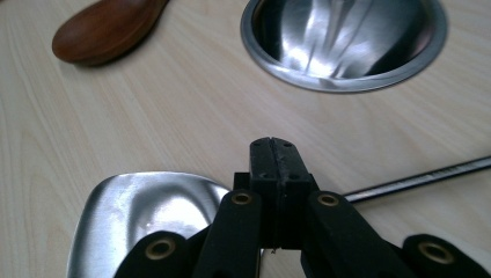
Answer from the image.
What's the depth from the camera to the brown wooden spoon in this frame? The brown wooden spoon lies at roughly 7.9 inches from the camera.
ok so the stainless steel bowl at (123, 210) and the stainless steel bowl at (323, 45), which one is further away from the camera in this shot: Between the stainless steel bowl at (123, 210) and the stainless steel bowl at (323, 45), the greater distance from the camera belongs to the stainless steel bowl at (323, 45).
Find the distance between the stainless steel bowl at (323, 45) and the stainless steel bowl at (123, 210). The straight-line distance between the stainless steel bowl at (323, 45) and the stainless steel bowl at (123, 210) is 6.5 inches.
